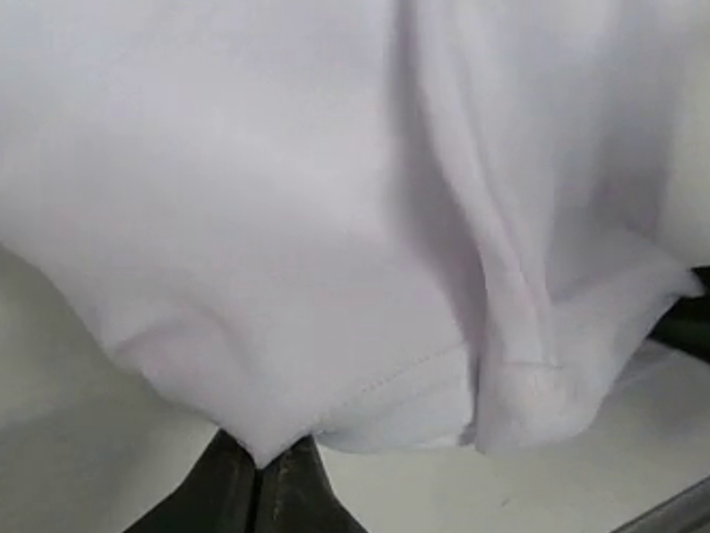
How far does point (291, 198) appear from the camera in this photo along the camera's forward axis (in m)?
0.179

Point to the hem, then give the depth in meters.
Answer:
[405,412], 0.164 meters

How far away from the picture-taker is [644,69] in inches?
9.49

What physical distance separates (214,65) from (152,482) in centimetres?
9.4

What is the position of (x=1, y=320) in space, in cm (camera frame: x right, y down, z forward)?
(-7.0, 1.0, 16.1)

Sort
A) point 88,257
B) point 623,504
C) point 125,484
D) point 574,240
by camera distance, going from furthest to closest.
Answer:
point 623,504
point 574,240
point 125,484
point 88,257

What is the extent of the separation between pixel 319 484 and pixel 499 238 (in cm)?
9.5

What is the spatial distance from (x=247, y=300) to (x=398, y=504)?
98mm

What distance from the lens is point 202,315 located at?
0.164m

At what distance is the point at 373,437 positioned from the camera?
162 mm

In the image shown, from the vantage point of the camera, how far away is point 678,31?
24.8 centimetres

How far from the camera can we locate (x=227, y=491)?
10.4 cm

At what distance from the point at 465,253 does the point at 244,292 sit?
0.052m

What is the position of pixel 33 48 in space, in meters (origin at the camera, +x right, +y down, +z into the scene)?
(-0.057, -0.038, 0.149)

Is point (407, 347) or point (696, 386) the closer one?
point (407, 347)

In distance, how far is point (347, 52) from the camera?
183 mm

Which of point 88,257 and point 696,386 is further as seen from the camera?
point 696,386

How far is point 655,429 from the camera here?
0.298 meters
